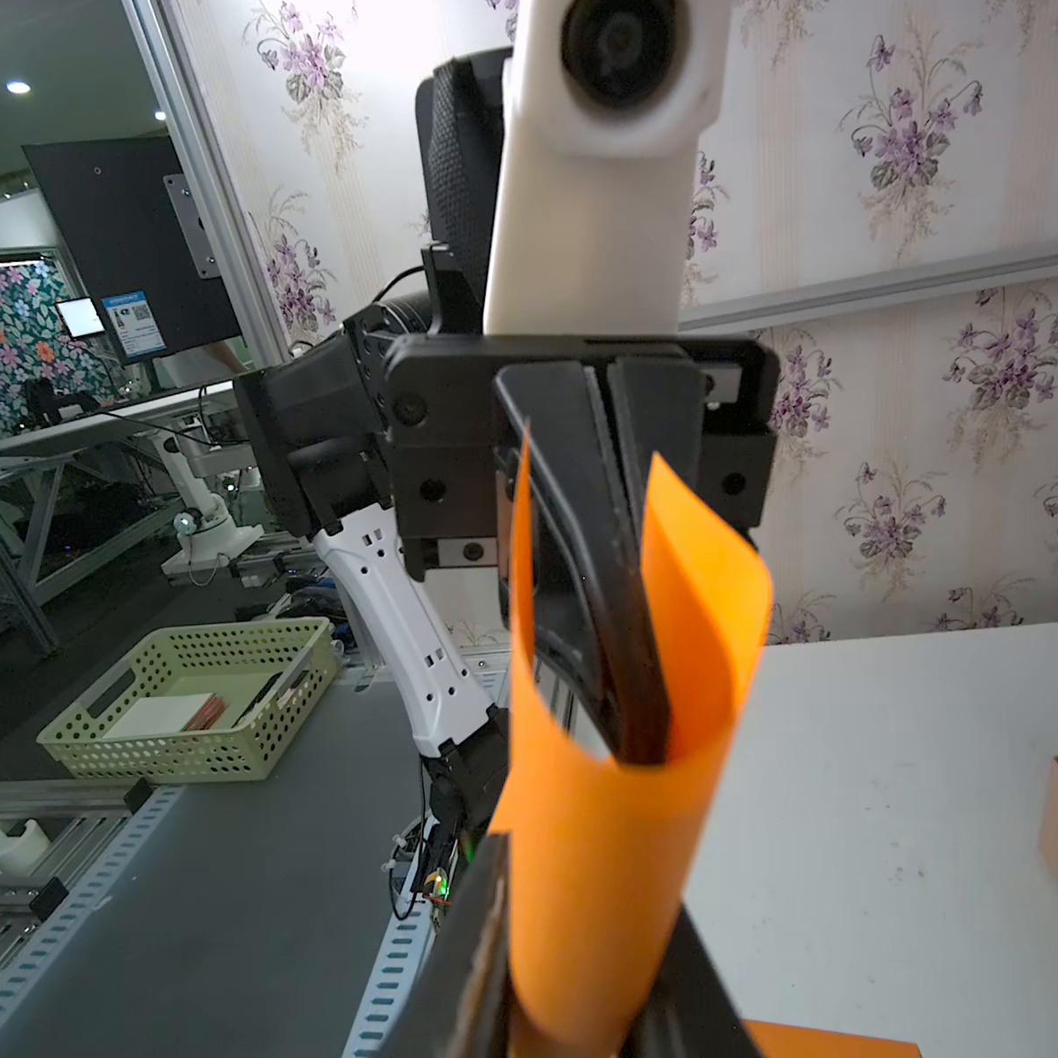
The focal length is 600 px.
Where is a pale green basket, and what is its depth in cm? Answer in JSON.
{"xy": [222, 657], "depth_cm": 88.7}
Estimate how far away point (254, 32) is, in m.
0.592
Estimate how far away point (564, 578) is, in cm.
10.8
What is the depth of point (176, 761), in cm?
71.4
